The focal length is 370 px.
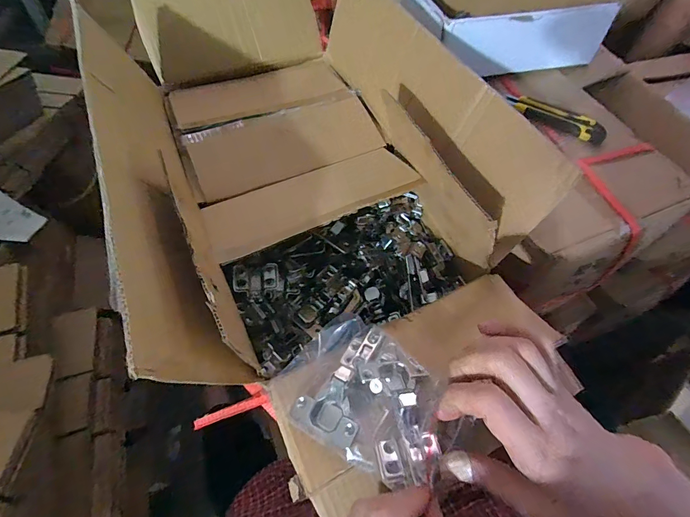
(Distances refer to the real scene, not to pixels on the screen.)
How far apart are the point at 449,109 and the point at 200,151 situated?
33.0cm

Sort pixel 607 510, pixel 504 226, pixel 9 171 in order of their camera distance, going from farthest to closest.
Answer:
pixel 9 171, pixel 504 226, pixel 607 510

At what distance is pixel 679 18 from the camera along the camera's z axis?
771mm

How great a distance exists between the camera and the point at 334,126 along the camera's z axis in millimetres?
537

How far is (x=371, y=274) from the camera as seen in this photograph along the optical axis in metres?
0.515

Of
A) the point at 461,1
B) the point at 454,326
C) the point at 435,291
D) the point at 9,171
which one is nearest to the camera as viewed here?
the point at 454,326

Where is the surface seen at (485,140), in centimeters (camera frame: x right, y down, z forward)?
(15.6, -13.1, 39.3)

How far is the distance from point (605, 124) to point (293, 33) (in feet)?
1.748

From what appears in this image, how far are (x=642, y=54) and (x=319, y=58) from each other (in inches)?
34.65

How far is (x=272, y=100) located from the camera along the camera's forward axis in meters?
0.593

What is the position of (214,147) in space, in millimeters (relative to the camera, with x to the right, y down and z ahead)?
(-179, -154, 512)

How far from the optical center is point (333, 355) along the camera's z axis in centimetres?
35.9

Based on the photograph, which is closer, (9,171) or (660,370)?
(9,171)

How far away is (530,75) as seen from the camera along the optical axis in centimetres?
65.8

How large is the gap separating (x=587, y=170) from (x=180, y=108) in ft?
1.954

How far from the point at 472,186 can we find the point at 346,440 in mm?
303

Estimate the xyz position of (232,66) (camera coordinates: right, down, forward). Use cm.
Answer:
(-18.0, -31.2, 59.2)

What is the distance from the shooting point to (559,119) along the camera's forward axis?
55.8 cm

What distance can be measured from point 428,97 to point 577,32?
1.103 feet

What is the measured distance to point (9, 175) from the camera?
0.720m

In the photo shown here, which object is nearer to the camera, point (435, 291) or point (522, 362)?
point (522, 362)

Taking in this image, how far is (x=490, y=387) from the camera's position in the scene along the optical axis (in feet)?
0.754

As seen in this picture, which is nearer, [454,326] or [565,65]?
[454,326]
